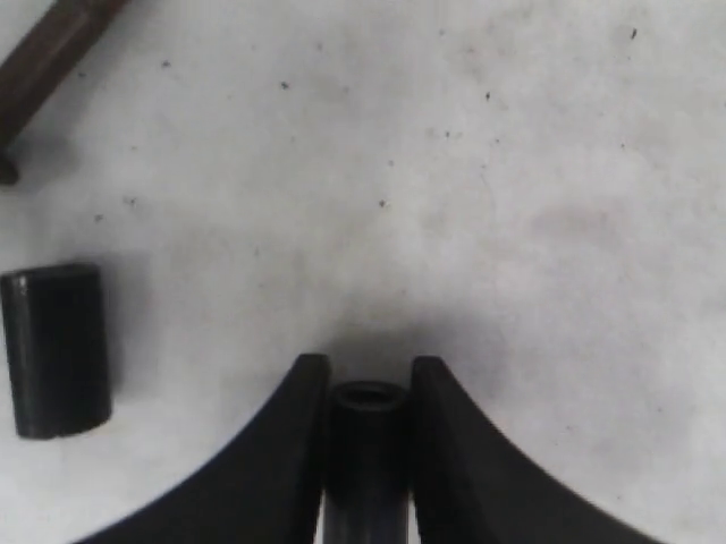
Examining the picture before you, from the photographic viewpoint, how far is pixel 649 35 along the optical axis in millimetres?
119

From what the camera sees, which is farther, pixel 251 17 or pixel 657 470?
pixel 657 470

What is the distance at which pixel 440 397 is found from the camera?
0.096 m

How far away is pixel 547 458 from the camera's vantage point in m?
0.134

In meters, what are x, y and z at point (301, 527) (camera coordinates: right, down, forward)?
(-0.009, 0.039, 0.078)

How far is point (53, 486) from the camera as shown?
132 mm

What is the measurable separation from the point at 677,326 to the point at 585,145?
0.156 feet

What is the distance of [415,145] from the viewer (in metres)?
0.121

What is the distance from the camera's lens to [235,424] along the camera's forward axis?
13.0 cm

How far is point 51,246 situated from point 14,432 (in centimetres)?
4.5

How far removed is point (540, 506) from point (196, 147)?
0.093m

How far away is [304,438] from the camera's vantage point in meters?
0.084

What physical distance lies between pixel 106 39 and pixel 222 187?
0.122ft

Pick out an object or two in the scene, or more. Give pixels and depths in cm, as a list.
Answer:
- long brown bolt (45,58): 10.6 cm
- short black tubular sleeve (368,452): 10.3 cm

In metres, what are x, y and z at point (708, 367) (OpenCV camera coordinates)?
(0.080, 0.028, 0.132)

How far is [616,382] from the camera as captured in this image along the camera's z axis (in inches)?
5.18

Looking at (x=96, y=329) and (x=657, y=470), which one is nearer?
(x=96, y=329)
